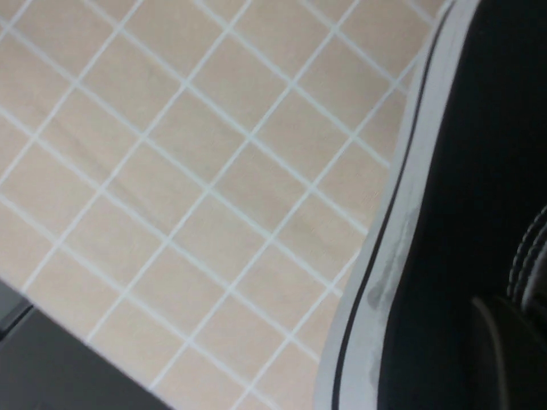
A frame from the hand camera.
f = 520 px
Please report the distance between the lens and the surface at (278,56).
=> 12 inches
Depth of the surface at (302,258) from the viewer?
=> 13 inches
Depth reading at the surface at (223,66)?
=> 12 inches
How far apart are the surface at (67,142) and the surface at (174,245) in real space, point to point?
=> 3 inches
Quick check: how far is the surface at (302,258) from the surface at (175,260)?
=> 3 inches
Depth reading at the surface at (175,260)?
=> 13 inches
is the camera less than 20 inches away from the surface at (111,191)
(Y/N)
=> Y
